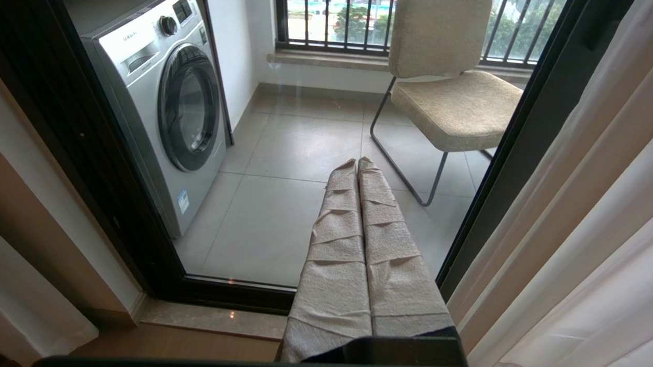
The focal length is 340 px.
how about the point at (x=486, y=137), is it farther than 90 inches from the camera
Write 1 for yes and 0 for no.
0

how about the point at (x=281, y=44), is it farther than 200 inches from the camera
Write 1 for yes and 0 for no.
0

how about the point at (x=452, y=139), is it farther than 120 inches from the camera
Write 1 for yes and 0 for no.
0

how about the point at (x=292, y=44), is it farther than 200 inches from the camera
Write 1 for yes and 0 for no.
0

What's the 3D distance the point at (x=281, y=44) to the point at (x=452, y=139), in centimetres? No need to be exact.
about 141 centimetres

